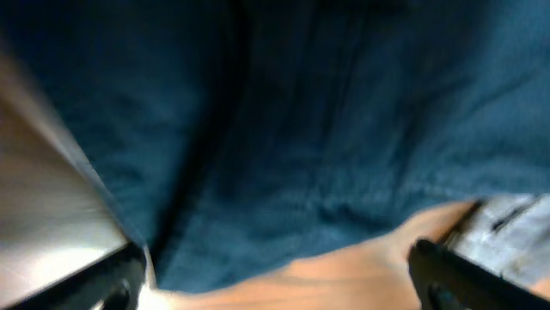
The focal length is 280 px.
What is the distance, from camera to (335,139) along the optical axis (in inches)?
4.21

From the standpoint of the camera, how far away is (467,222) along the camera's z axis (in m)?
0.213

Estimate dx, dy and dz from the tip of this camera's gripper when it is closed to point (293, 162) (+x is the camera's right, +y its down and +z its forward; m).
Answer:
(0.007, -0.031, 0.008)

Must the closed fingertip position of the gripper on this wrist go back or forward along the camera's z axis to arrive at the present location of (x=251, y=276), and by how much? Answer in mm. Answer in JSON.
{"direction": "forward", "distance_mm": 41}

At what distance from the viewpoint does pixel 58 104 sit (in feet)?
0.199

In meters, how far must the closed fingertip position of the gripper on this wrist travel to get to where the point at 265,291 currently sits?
0.072

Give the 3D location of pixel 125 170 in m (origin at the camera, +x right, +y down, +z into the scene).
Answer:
(-0.042, 0.004, 0.077)

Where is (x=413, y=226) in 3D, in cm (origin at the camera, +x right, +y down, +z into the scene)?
(9.1, 4.7, 18.5)

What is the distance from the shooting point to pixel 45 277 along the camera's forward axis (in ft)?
0.283

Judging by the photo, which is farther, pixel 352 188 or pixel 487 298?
pixel 352 188

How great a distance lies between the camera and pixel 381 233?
16.7 cm

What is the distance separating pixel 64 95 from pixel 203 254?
0.073m

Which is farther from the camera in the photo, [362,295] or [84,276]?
[362,295]

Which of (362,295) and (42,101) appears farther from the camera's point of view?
(362,295)

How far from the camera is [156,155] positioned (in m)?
0.080

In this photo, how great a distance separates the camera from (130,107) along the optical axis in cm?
6.9

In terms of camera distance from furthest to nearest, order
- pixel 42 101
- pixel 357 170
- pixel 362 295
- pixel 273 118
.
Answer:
1. pixel 362 295
2. pixel 357 170
3. pixel 273 118
4. pixel 42 101

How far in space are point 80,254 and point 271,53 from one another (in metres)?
0.085

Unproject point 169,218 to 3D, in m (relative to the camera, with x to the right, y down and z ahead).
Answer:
(-0.036, 0.021, 0.094)

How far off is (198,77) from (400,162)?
10.2 cm

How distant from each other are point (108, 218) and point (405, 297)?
1.042 ft

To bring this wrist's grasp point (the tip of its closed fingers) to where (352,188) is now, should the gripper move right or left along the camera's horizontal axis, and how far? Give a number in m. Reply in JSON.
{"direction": "right", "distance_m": 0.035}

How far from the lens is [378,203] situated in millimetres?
142

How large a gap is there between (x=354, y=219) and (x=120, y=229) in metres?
0.106

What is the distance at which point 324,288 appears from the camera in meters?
0.188

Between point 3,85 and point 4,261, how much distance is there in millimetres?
54

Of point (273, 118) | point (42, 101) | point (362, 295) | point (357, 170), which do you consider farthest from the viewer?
point (362, 295)
